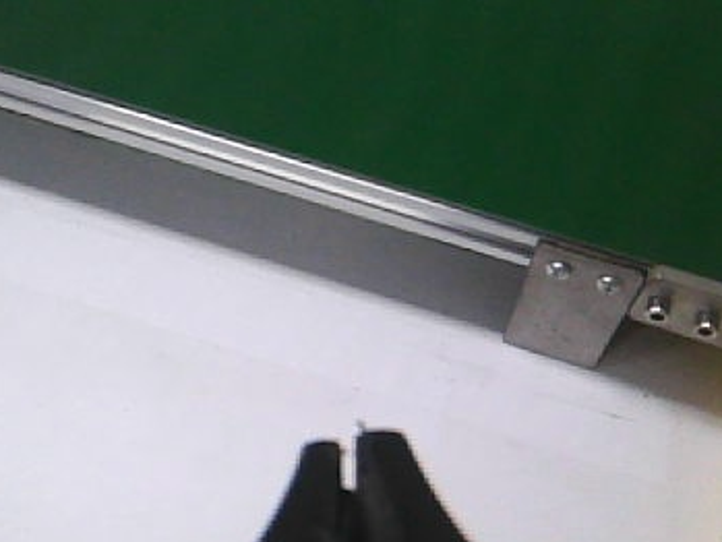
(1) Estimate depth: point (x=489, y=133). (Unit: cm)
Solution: 32.6
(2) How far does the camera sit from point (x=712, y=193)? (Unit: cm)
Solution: 31.9
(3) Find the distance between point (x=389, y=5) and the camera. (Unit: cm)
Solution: 35.0
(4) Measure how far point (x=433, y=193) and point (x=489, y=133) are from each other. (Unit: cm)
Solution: 3.0
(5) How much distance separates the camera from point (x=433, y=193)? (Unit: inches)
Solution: 12.4
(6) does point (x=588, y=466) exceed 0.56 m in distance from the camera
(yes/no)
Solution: No.
